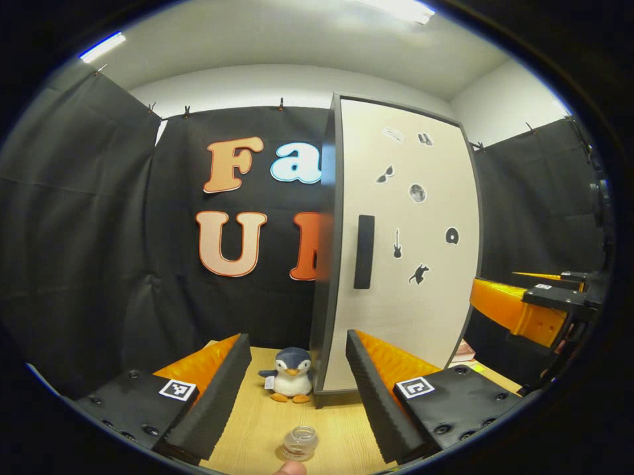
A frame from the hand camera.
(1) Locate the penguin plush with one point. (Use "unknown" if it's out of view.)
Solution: (288,384)
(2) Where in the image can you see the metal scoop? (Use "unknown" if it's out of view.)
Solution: unknown
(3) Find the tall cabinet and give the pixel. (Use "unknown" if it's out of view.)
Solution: (402,264)
